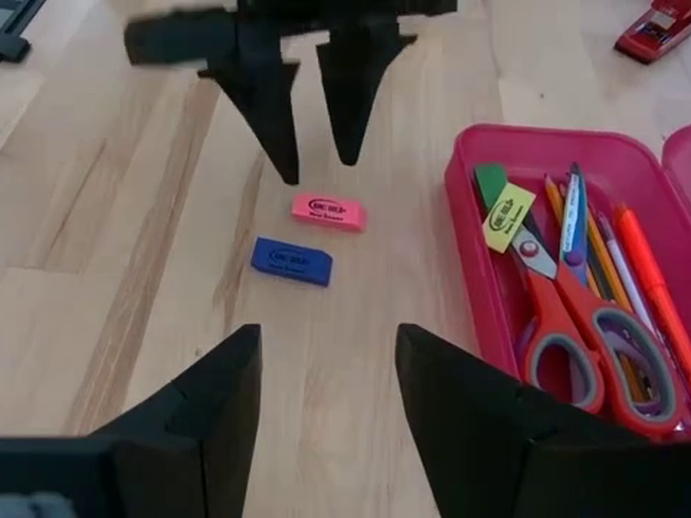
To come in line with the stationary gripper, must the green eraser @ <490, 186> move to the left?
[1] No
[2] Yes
[2]
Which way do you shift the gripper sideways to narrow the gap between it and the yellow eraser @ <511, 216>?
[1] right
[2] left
[1]
